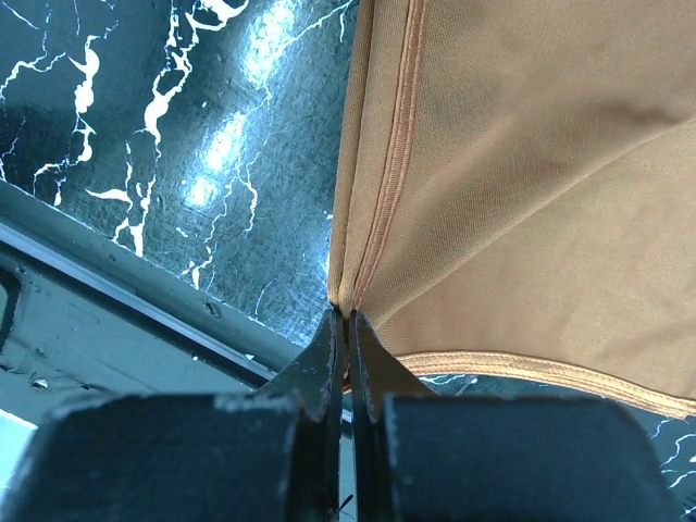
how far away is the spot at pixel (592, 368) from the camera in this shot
About 22 centimeters.

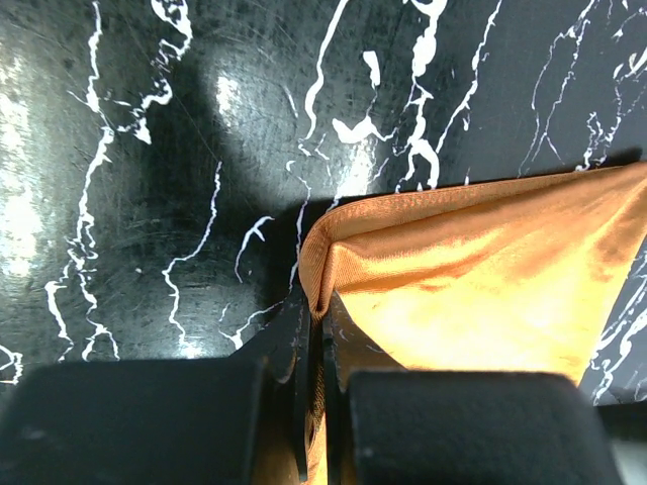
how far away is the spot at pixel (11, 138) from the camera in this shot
About 10 centimeters.

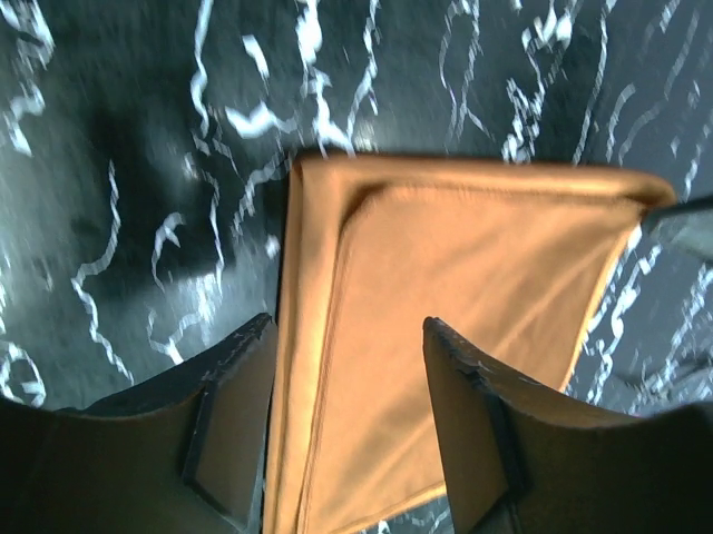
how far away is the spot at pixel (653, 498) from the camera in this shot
About 4 centimeters.

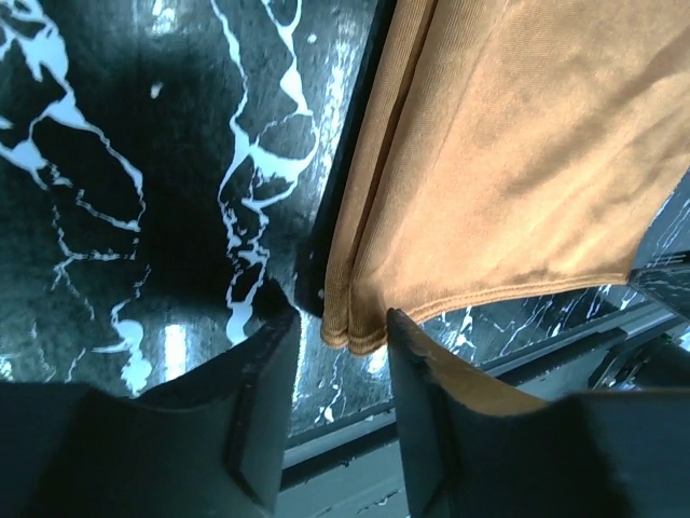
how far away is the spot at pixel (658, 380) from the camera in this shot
About 43 centimeters.

